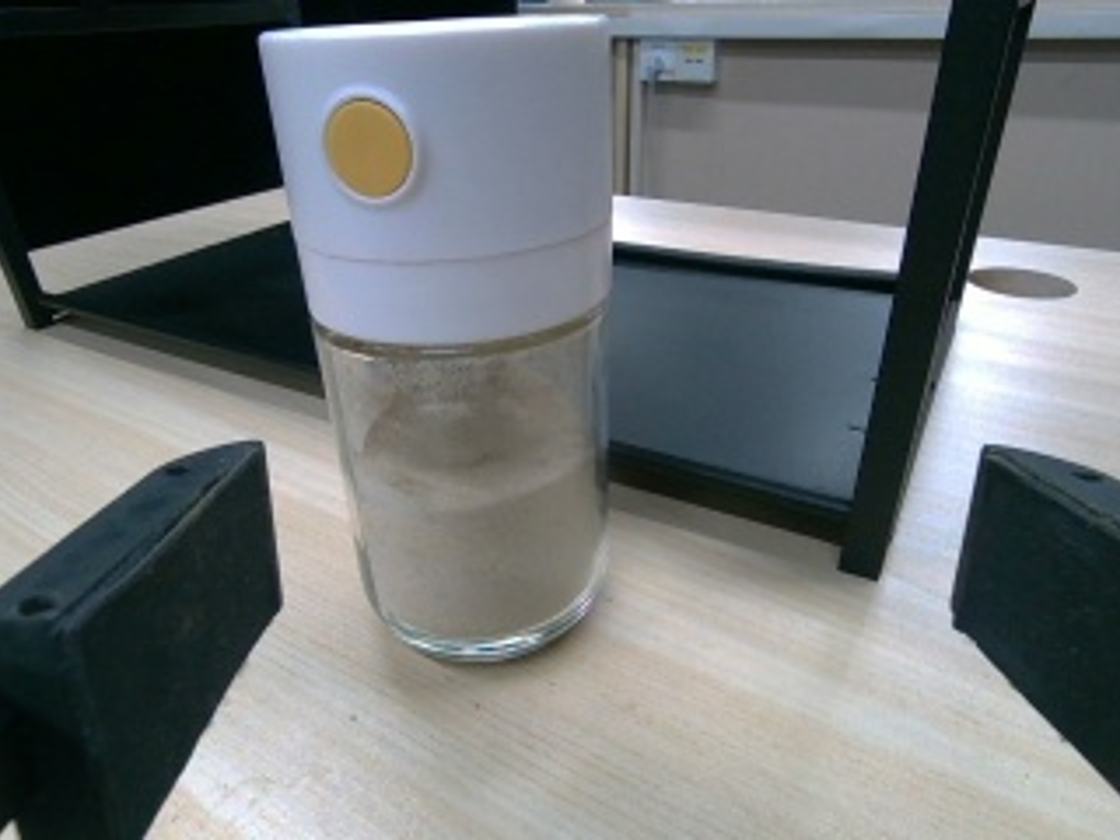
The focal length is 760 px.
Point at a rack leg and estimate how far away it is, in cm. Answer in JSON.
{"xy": [922, 278], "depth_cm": 16.1}
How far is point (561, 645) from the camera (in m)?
0.184
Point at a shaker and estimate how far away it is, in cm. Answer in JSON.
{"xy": [456, 351], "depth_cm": 13.4}
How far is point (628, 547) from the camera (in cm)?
21.6
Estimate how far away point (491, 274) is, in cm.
12.8
